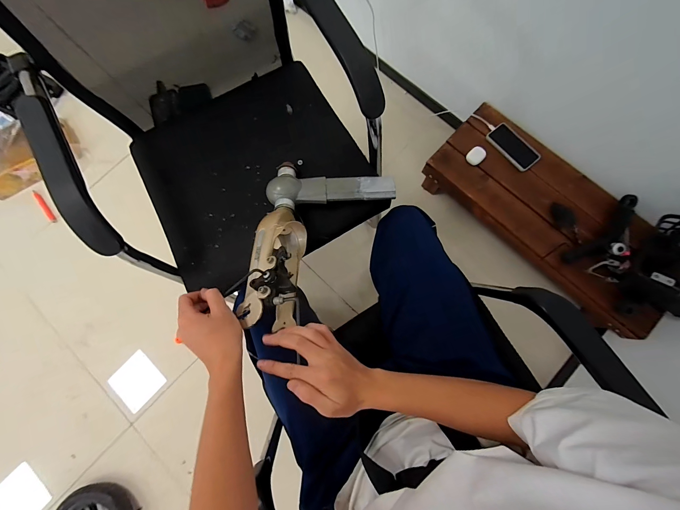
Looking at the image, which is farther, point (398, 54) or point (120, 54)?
point (120, 54)

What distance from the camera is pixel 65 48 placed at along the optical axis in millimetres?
1201

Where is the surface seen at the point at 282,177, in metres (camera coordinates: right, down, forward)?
(-0.119, -0.161, 0.604)

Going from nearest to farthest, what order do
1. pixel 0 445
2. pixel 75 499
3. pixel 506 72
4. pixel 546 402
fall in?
pixel 546 402
pixel 506 72
pixel 75 499
pixel 0 445

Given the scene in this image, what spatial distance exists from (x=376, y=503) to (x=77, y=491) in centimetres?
114.5

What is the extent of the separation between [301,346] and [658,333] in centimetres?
100.0

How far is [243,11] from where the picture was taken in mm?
1282

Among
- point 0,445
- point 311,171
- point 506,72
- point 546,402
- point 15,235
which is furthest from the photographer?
point 0,445

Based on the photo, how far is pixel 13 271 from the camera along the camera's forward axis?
1.260 meters

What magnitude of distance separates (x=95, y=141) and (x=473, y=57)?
1465mm

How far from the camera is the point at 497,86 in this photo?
904 mm

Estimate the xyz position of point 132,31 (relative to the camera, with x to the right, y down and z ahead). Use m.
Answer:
(-0.990, -1.065, 1.380)

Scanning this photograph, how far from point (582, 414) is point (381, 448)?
256mm

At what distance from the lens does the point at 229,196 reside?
25.48 inches

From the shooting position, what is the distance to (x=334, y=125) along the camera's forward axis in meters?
0.654

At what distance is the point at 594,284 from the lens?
833 millimetres

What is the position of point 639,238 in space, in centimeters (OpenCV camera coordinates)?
(87.0, -4.7, 84.1)

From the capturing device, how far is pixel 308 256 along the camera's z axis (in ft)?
4.152

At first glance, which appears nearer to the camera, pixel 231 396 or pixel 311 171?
pixel 231 396

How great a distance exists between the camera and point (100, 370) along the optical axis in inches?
43.42

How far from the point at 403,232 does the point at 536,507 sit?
1.385ft

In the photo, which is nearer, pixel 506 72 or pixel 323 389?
pixel 323 389

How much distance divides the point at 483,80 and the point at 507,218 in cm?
43.8
